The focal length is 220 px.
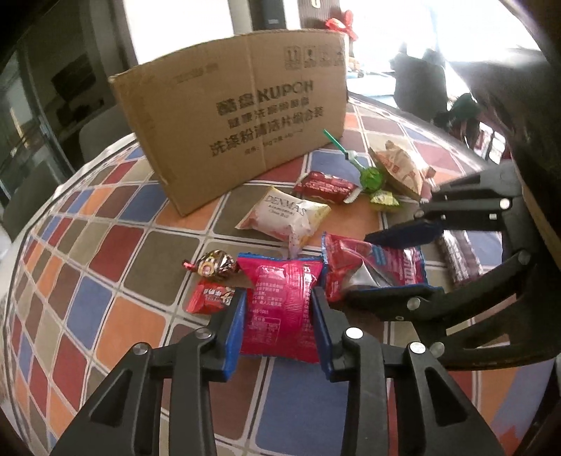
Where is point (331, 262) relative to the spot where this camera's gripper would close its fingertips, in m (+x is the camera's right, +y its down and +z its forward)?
(0.035, -0.019, 0.007)

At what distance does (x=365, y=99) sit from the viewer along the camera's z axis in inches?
15.04

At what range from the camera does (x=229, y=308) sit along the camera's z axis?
3.67 inches

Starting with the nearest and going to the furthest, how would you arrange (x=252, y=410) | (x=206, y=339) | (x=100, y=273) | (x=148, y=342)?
(x=206, y=339) < (x=252, y=410) < (x=148, y=342) < (x=100, y=273)

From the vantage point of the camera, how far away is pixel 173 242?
0.605ft

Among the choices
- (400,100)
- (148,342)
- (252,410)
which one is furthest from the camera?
(400,100)

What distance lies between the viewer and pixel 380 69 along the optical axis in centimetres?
224.0

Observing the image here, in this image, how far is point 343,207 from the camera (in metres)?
0.19

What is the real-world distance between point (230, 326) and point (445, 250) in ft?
0.56

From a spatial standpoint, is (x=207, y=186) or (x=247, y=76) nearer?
(x=247, y=76)

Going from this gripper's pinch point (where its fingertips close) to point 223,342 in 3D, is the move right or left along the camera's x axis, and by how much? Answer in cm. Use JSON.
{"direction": "left", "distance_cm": 2.0}

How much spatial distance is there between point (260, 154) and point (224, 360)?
0.619ft

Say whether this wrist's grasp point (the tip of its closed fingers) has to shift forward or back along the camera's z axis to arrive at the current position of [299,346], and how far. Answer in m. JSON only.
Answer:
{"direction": "back", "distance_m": 0.025}

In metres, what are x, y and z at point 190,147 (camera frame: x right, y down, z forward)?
(-0.072, -0.074, 0.156)

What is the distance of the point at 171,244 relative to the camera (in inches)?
7.22

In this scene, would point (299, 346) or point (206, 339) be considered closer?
point (206, 339)

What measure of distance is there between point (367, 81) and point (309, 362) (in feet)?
9.80

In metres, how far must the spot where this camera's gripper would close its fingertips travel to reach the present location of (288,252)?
0.04

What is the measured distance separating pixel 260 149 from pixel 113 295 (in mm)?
203

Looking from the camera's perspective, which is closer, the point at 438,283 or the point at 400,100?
the point at 438,283

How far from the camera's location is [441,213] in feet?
0.34

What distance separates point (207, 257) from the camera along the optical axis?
5.91 inches

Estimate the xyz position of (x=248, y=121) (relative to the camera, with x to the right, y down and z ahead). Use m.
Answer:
(-0.027, -0.104, 0.171)

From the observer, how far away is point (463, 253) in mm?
133

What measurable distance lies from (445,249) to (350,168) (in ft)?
0.44

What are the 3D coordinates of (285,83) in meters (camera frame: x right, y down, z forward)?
(0.006, -0.141, 0.160)

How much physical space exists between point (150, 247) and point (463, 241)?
0.29 m
